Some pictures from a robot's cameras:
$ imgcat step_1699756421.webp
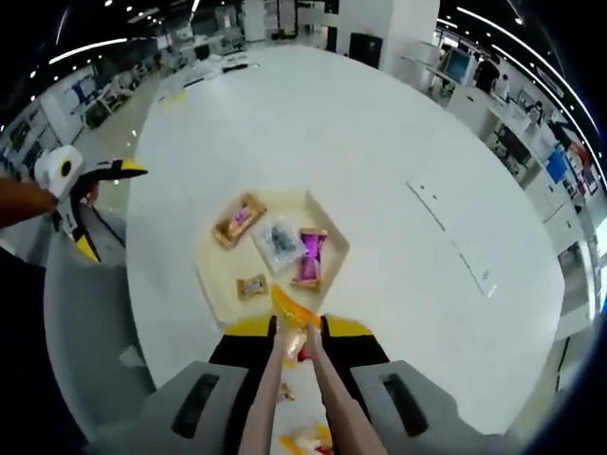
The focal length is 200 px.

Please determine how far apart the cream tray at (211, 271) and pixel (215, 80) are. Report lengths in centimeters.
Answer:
91.5 cm
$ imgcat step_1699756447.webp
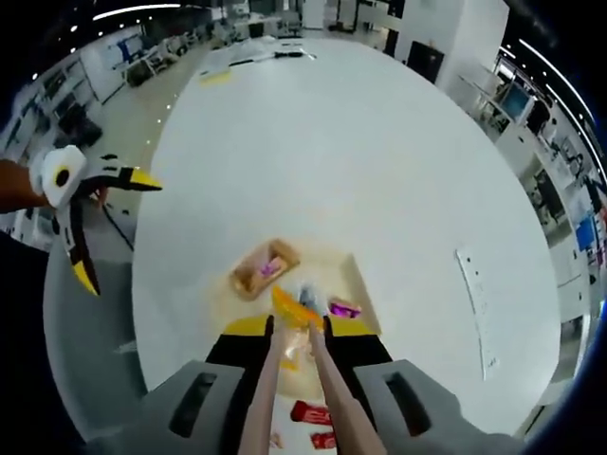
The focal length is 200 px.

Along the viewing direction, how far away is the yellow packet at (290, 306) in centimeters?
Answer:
14.2 cm
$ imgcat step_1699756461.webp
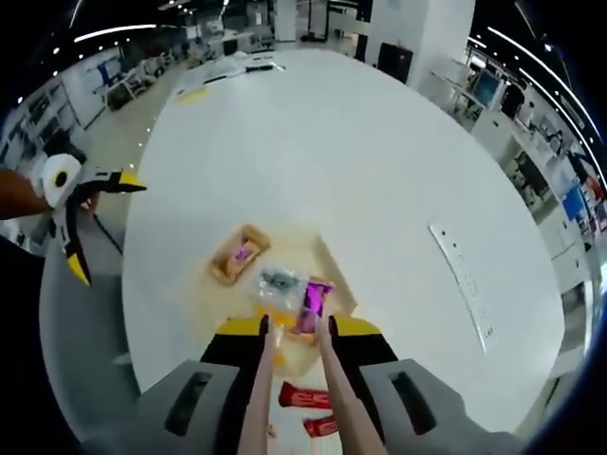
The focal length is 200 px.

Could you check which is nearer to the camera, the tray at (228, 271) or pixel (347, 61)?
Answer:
the tray at (228, 271)
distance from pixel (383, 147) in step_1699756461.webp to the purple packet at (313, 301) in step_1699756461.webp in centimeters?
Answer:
40.2 cm
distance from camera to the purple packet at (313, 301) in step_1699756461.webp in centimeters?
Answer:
24.1 cm
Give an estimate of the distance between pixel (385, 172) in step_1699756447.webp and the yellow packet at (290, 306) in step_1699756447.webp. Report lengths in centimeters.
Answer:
32.7 cm
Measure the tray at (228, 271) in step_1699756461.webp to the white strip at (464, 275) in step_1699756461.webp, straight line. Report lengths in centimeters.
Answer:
40.8 cm
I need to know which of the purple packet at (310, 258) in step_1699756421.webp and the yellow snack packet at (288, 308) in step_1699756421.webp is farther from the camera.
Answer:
the purple packet
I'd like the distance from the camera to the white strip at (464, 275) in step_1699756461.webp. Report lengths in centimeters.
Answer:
27.4 cm
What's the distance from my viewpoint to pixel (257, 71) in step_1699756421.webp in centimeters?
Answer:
72.9 cm
